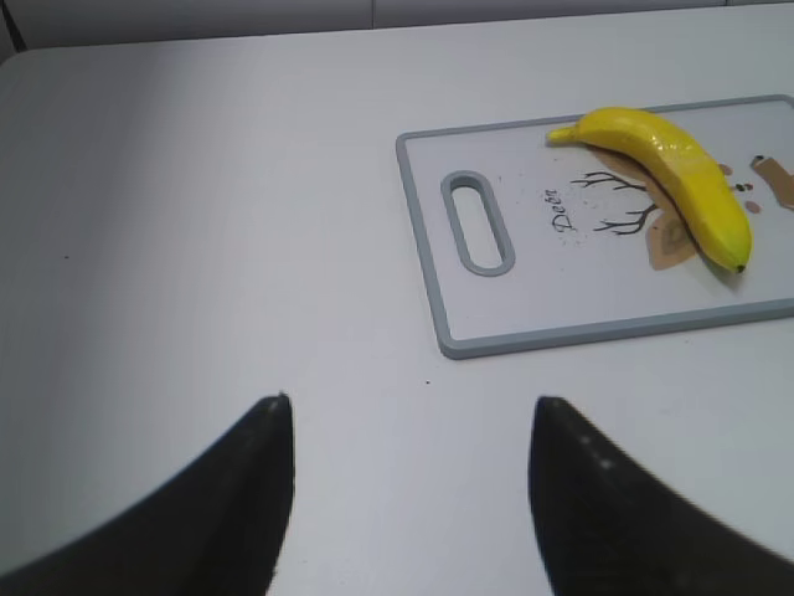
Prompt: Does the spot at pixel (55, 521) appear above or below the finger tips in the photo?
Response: Below.

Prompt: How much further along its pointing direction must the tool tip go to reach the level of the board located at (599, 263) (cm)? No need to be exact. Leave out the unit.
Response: 31

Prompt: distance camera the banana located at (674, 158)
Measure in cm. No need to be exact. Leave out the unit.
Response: 46

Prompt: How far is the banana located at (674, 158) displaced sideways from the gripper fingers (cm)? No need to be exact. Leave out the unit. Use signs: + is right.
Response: 20

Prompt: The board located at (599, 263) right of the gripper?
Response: Yes.

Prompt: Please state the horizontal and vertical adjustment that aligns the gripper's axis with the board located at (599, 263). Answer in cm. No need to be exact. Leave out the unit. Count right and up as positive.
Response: [14, -7]

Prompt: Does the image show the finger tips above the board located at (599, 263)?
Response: No.

